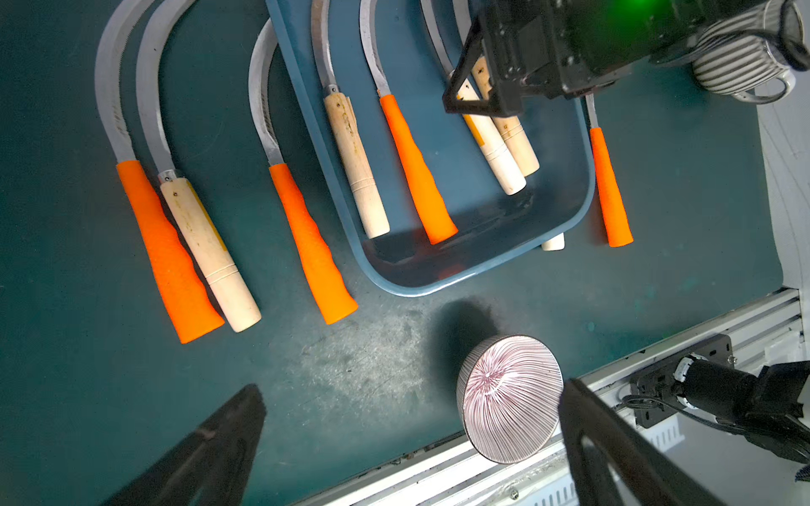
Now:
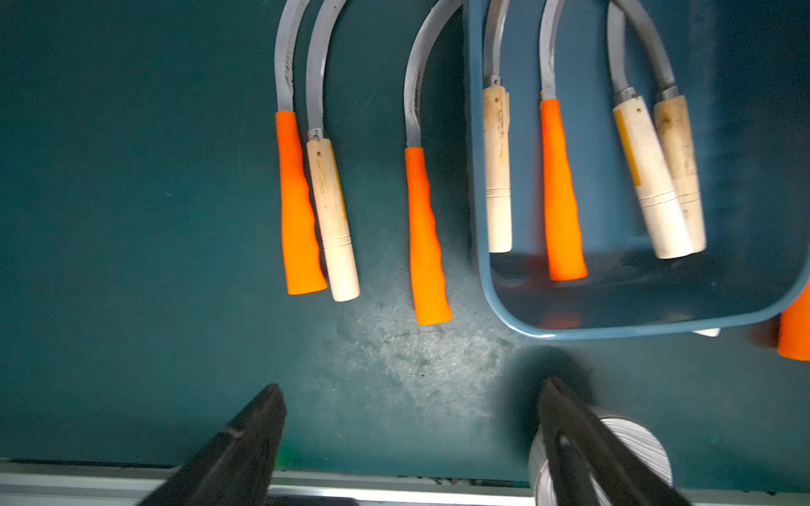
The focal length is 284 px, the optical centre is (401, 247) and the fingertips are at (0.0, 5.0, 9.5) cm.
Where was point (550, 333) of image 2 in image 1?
[439, 285]
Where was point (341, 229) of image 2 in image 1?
[222, 260]
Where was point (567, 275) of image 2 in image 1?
[442, 236]
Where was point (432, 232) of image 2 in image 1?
[316, 237]
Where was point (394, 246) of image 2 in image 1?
[286, 261]
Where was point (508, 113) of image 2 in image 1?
[353, 114]
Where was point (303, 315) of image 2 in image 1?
[208, 358]
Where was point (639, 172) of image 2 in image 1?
[480, 135]
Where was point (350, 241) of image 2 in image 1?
[237, 270]
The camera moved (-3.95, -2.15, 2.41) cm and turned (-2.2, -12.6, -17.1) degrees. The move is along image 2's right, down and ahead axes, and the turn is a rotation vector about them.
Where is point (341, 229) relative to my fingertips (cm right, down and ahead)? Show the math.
Same point in image 1: (222, 260)
Lens distortion: small
With the camera's turn undone = (222, 260) rotated by (2.2, 12.6, 17.1) degrees = (304, 209)
Parallax in x = 304 - 341 = -37 px
Pixels from centre = 304 - 401 = -97 px
Depth = (focal length × move right - pixels from centre × move ahead) / parallax = (284 × (-3.95) - (-97) × 2.41) / (-37) = (-1121.8 - (-233.77)) / (-37) = -888.03 / (-37) = 24.0 cm
Right of the camera = (x - centre x) × depth / focal length = (341 - 401) × 24.0 / 284 = -5.1 cm
Down from the camera = (y - centre y) × depth / focal length = (229 - 247) × 24.0 / 284 = -1.5 cm
From the fingertips = (right, down, depth) - fingertips = (-5.1, -1.5, 24.0) - (0.0, 5.0, 9.5) = (-5.1, -6.5, 14.5) cm
Is that point where the fingertips would close? no
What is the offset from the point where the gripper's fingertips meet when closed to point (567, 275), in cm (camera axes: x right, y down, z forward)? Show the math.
Same point in image 1: (442, 236)
Lens distortion: small
With the camera's turn undone = (442, 236) rotated by (2.2, 12.6, 17.1) degrees = (511, 247)
Parallax in x = 511 - 567 = -56 px
Pixels from centre = 511 - 401 = 110 px
Depth = (focal length × move right - pixels from centre × move ahead) / parallax = (284 × (-3.95) - 110 × 2.41) / (-56) = (-1121.8 - 265.1) / (-56) = -1386.9 / (-56) = 24.8 cm
Right of the camera = (x - centre x) × depth / focal length = (567 - 401) × 24.8 / 284 = 14.5 cm
Down from the camera = (y - centre y) × depth / focal length = (275 - 247) × 24.8 / 284 = 2.4 cm
From the fingertips = (right, down, depth) - fingertips = (14.5, 2.4, 24.8) - (0.0, 5.0, 9.5) = (14.5, -2.6, 15.3) cm
Is that point where the fingertips would close? no
